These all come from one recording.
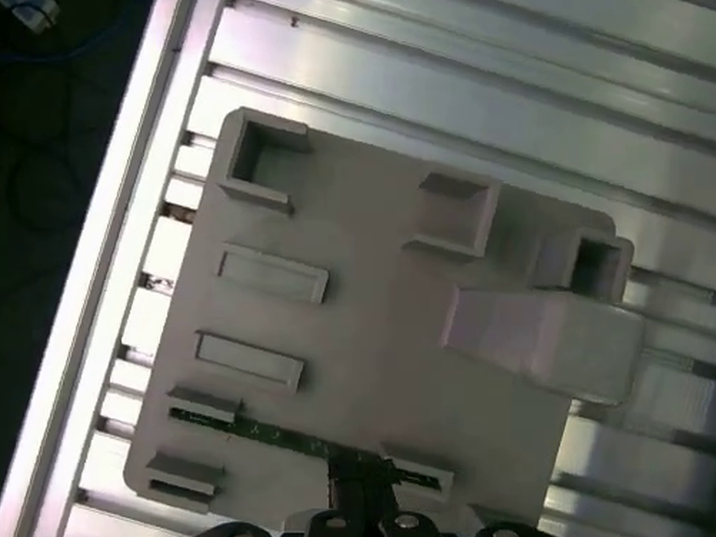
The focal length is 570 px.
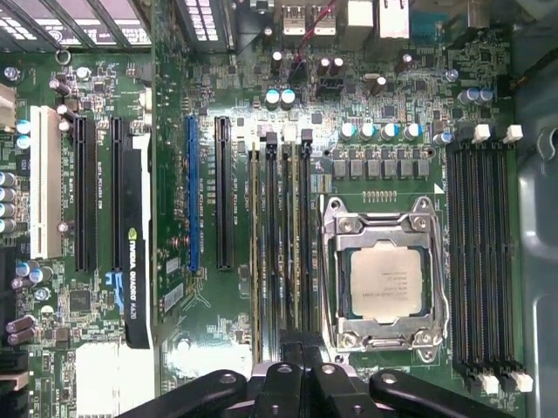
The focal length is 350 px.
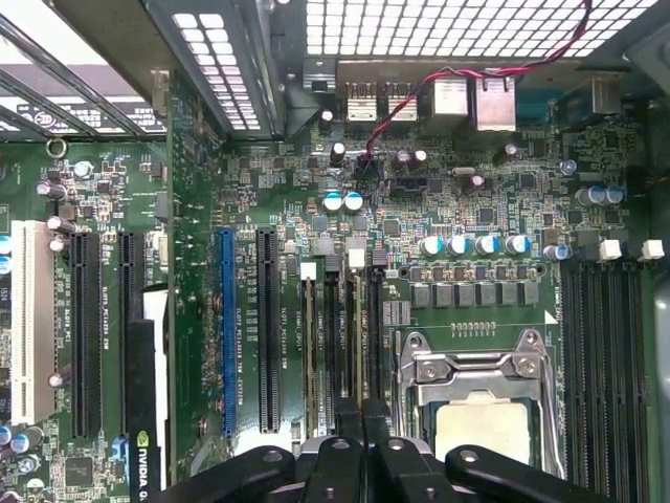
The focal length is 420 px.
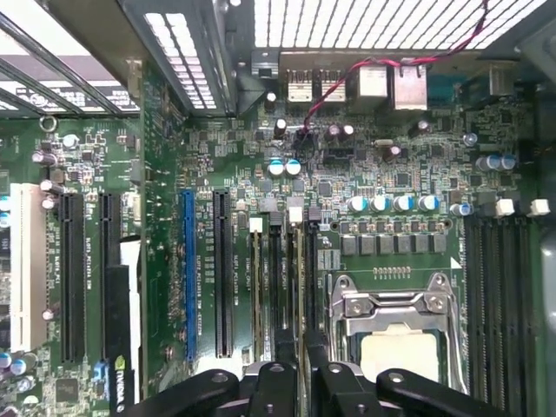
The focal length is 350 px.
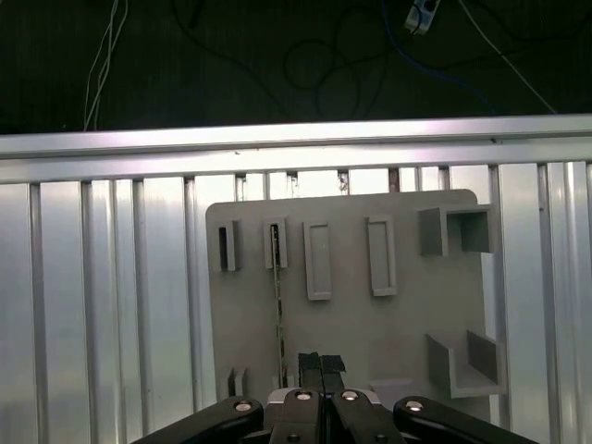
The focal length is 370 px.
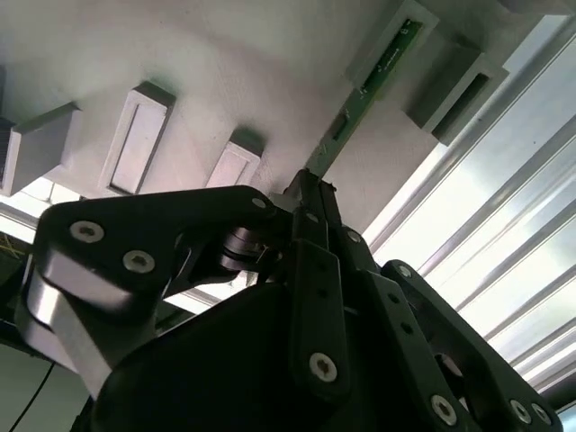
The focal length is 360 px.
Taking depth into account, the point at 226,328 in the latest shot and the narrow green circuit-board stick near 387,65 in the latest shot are 11 cm apart.
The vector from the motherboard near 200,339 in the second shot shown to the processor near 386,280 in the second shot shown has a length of 12 cm.
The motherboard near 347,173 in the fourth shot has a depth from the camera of 20 cm.
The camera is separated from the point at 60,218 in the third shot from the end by 18 cm.
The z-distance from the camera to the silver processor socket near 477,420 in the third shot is 19 cm.
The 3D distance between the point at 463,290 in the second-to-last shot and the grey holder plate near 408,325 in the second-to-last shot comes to 5 cm.
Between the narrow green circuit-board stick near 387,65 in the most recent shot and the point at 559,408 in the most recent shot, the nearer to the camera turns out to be the narrow green circuit-board stick near 387,65 in the most recent shot.
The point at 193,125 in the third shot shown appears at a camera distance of 14 cm.
